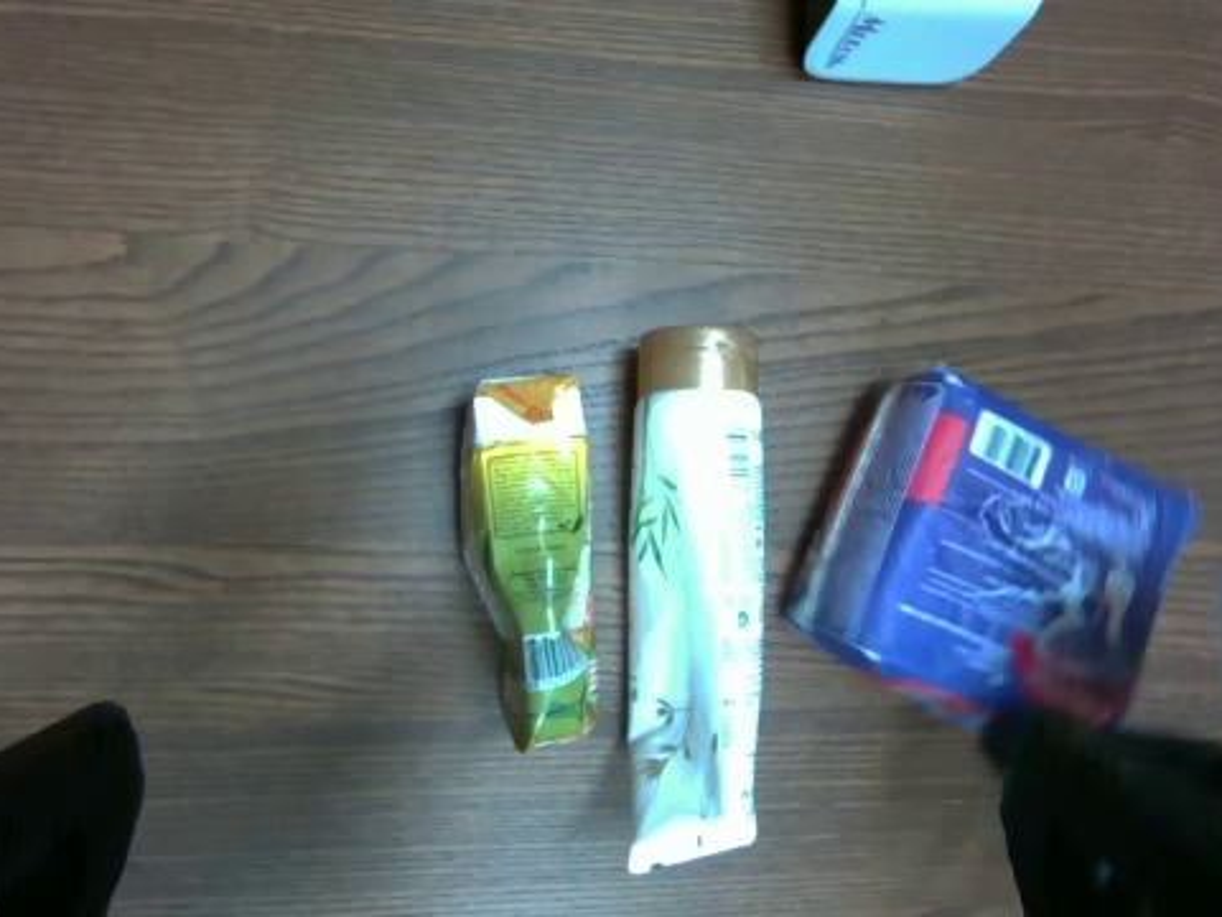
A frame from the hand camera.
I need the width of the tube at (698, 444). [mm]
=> 52 mm
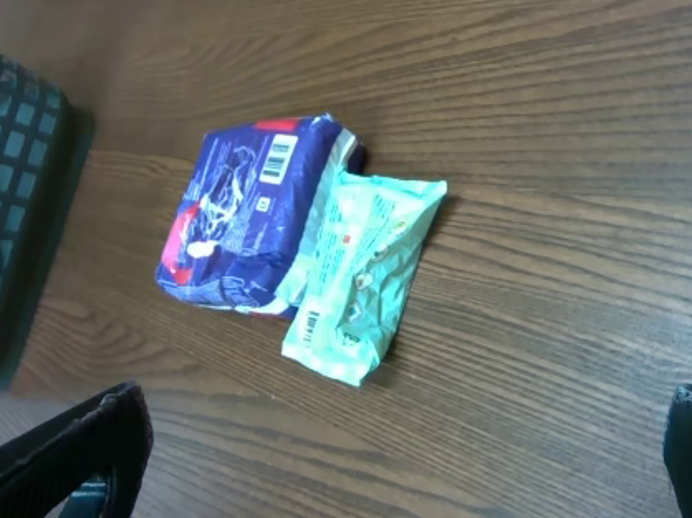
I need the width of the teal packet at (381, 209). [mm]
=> 59 mm
